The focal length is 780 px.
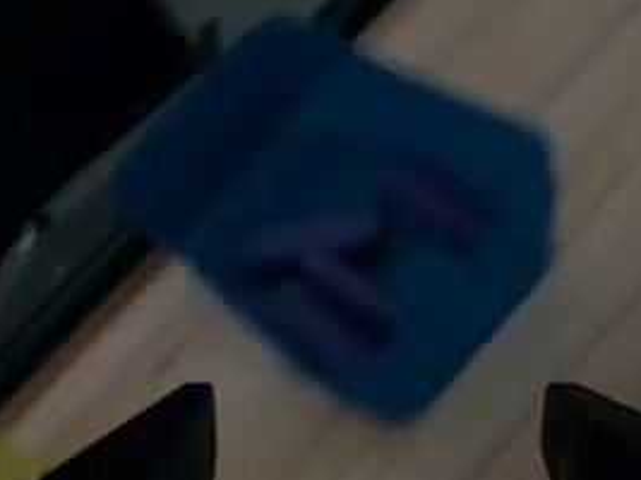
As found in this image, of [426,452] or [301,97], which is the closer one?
[426,452]

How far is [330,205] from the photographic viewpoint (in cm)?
39.8

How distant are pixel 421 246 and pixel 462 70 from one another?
0.372 ft

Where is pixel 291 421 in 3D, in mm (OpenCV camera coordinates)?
(-13, 81, 343)

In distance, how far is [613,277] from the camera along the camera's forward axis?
32.1 cm

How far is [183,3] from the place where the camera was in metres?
2.15

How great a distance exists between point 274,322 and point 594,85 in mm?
190

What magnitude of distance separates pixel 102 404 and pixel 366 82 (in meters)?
0.21

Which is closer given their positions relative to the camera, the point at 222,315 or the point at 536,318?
the point at 536,318

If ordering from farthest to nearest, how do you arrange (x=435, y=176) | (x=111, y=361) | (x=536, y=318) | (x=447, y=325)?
(x=111, y=361)
(x=435, y=176)
(x=536, y=318)
(x=447, y=325)

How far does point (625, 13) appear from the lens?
1.292 feet

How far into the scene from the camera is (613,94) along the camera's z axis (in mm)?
370

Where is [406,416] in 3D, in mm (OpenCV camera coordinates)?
(35, 72, 316)

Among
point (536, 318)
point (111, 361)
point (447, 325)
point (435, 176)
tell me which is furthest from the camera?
point (111, 361)

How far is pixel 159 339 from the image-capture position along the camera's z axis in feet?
1.31

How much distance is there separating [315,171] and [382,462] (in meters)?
0.16

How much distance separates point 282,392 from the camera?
35.3cm

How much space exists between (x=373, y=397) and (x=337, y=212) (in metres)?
0.12

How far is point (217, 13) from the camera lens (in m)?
2.06

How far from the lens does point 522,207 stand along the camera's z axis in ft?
0.95

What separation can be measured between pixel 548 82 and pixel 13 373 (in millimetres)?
317

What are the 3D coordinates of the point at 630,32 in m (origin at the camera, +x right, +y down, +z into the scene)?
(0.151, -0.101, 0.386)
